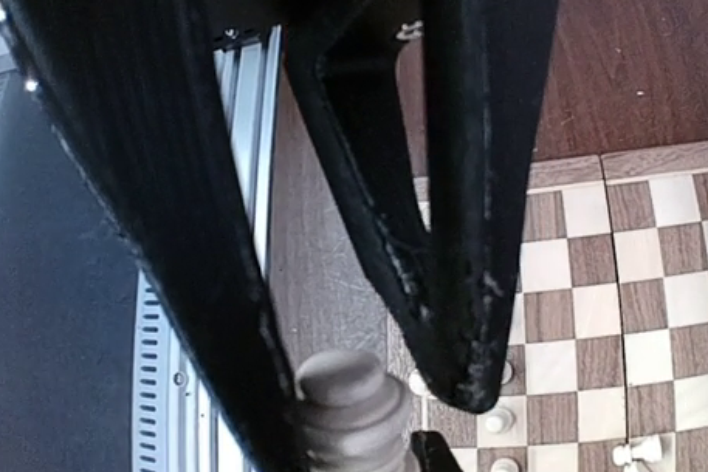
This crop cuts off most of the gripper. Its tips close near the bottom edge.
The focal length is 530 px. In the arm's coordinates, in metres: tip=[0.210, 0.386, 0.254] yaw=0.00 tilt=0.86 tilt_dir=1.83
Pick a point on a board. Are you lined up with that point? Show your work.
Board: pixel (629, 318)
Spot straight below the gripper: (378, 456)
Offset right in the picture ≈ 0.088 m
Offset up in the picture ≈ 0.045 m
Picture right, in the arm's axes = (cos(yaw), sin(yaw)) = (cos(0.00), sin(0.00)) = (1.000, 0.000)
Picture up, in the arm's axes = (-sin(yaw), cos(yaw)) = (0.000, 1.000)
Move = offset right · picture right + offset up · picture up = 0.088 · (1.000, 0.000) + 0.045 · (0.000, 1.000) = (0.088, 0.045) m
Target = tip + move = (0.210, 0.386) + (0.088, 0.045) = (0.298, 0.431) m
Distance to move = √(0.088² + 0.045²) = 0.099 m
Lined up (within 0.02 m)? 0.099 ≥ 0.02, so no
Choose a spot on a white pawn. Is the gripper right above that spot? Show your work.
White pawn: pixel (646, 449)
Spot straight below the gripper: (378, 456)
Offset right in the picture ≈ 0.090 m
Offset up in the picture ≈ -0.032 m
Picture right, in the arm's axes = (cos(yaw), sin(yaw)) = (cos(0.00), sin(0.00)) = (1.000, 0.000)
Picture up, in the arm's axes = (-sin(yaw), cos(yaw)) = (0.000, 1.000)
Move = offset right · picture right + offset up · picture up = 0.090 · (1.000, 0.000) + (-0.032) · (0.000, 1.000) = (0.090, -0.032) m
Target = tip + move = (0.210, 0.386) + (0.090, -0.032) = (0.300, 0.354) m
Distance to move = √(0.090² + (-0.032)²) = 0.096 m
Lined up (within 0.02 m)? 0.096 ≥ 0.02, so no
